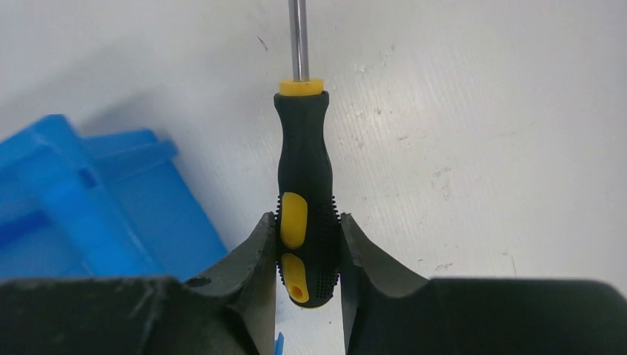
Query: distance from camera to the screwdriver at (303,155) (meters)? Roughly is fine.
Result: About 0.12 meters.
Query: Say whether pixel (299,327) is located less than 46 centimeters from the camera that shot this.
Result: Yes.
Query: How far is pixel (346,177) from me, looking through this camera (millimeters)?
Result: About 285 millimeters.
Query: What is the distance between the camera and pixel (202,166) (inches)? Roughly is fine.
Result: About 11 inches.
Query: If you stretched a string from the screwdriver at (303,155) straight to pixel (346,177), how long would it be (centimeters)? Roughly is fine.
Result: About 17 centimeters.
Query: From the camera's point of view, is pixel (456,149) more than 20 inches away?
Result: No.
